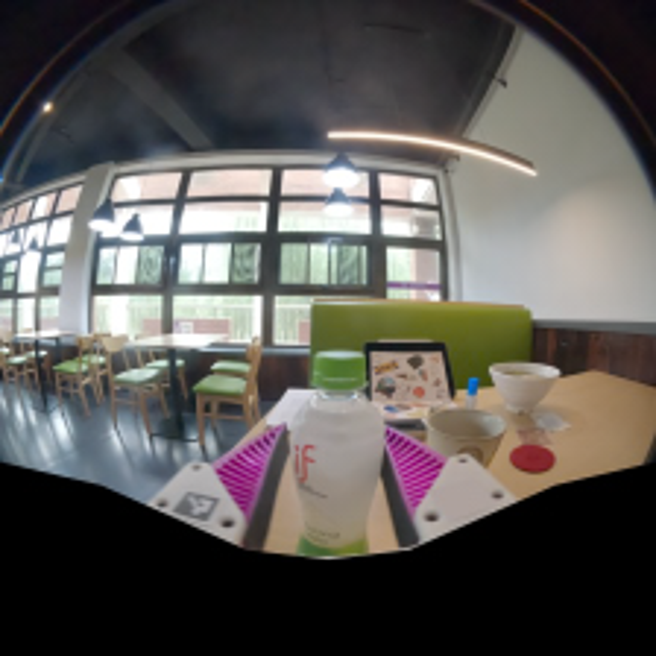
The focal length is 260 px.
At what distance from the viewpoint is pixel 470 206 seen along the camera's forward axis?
2377mm

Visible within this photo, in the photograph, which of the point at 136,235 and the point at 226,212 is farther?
the point at 226,212

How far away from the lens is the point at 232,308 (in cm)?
302.3

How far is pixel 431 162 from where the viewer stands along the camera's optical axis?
9.165ft

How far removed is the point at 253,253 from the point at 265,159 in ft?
4.357

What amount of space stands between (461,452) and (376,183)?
3545 mm

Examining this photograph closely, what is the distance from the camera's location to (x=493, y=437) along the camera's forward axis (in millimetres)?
222

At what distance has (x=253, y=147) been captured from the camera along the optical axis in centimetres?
262.5

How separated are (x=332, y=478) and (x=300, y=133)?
11.331ft

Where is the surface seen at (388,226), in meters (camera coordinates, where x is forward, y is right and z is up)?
(3.111, 0.778, 1.307)

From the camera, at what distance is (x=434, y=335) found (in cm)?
122.0

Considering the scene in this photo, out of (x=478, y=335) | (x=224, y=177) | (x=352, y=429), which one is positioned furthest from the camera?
(x=224, y=177)

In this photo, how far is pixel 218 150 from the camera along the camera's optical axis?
8.192ft

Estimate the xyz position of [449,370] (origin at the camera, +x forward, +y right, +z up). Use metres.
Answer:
(0.660, 0.342, -0.122)

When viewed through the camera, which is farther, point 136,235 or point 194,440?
point 136,235

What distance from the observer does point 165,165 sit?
2.381 meters

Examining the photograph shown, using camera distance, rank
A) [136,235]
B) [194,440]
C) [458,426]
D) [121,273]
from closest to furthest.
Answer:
[458,426], [194,440], [136,235], [121,273]

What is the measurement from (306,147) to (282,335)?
2.529 m

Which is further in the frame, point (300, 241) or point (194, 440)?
point (300, 241)

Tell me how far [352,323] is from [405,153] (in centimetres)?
289.0

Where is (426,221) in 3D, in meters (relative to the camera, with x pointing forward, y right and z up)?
(3.130, 1.341, 1.455)

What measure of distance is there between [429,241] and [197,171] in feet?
10.997

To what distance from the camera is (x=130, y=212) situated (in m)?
2.448
